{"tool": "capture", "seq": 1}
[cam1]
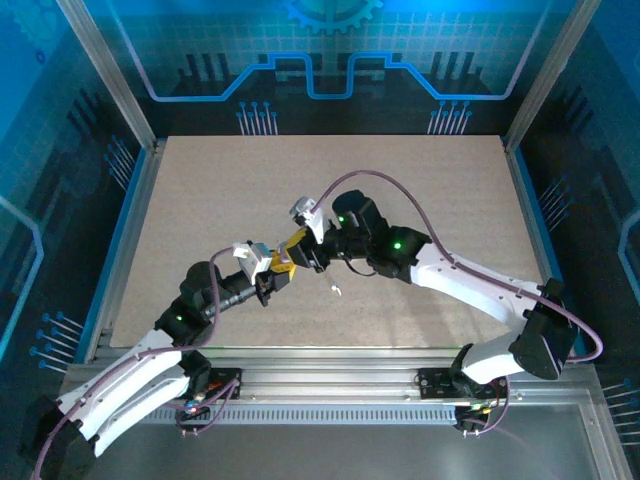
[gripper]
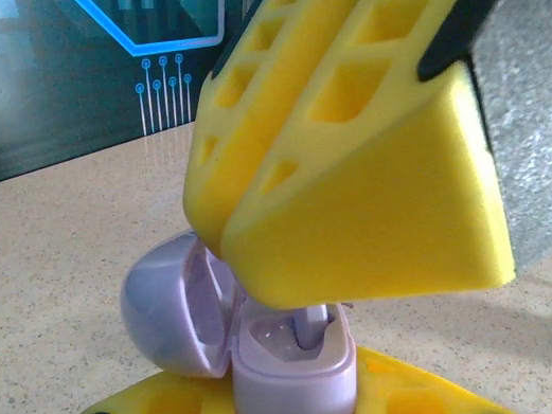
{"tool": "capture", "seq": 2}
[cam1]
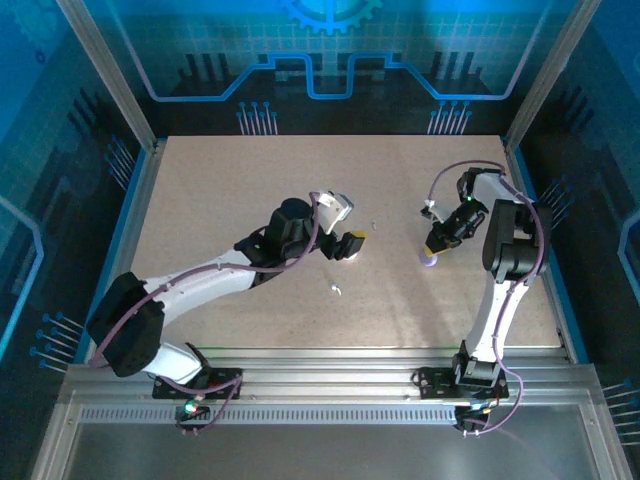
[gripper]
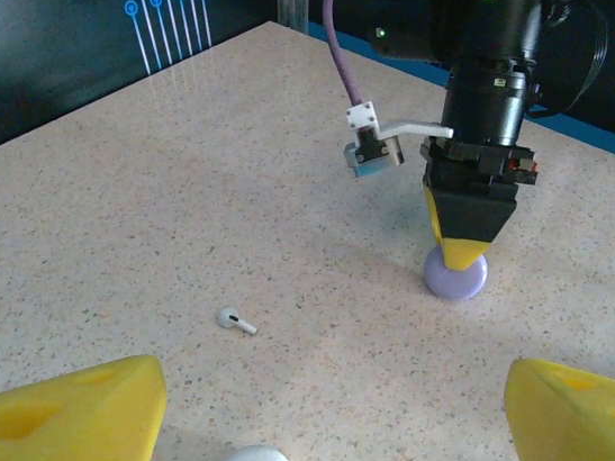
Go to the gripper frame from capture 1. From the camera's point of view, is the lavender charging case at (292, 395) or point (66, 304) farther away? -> point (66, 304)
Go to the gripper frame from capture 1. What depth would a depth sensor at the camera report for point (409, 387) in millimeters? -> 66 mm
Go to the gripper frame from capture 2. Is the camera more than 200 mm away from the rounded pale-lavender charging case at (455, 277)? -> yes
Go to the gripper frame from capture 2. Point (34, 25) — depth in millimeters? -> 459 mm
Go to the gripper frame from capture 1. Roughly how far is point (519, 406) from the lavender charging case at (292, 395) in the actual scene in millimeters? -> 367 mm
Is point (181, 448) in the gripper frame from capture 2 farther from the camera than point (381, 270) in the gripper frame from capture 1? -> yes
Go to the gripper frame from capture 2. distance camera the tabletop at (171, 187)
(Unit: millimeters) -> 445 mm
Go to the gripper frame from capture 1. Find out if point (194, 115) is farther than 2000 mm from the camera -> no
